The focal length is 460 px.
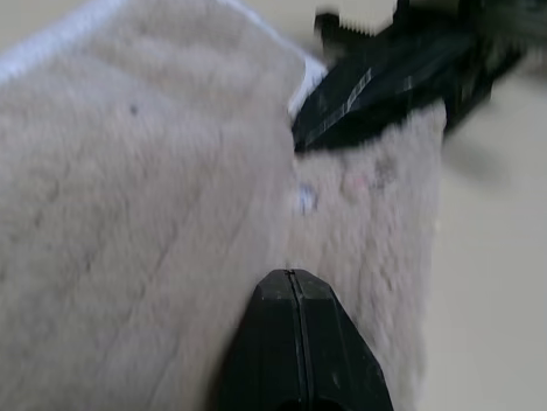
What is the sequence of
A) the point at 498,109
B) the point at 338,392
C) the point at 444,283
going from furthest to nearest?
the point at 498,109 → the point at 444,283 → the point at 338,392

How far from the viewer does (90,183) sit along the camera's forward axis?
17.5cm

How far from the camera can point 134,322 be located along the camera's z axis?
143 mm

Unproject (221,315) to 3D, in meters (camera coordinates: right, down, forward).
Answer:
(-0.017, 0.036, 0.149)

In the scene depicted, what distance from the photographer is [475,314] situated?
0.468 ft

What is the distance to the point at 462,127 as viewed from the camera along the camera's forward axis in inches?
8.44

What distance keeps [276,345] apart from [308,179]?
0.307 ft

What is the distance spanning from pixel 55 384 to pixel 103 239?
0.175ft

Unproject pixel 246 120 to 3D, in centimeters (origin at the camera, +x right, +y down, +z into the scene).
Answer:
(-1.2, -3.8, 21.1)

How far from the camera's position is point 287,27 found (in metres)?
0.26

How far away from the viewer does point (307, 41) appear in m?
0.25

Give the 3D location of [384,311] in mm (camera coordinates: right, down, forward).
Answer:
(39, 37, 162)

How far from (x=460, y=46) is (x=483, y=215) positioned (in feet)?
0.21

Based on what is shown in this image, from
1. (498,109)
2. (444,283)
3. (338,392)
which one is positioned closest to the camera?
(338,392)

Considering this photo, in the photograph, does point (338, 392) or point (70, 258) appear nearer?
point (338, 392)

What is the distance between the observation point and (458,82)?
187 mm

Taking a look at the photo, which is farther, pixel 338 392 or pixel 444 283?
pixel 444 283

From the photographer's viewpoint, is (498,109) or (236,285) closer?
(236,285)

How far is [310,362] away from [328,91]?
10.3cm

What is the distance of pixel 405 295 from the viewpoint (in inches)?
6.56

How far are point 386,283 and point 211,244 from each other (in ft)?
0.21

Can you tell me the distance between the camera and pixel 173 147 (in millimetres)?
188
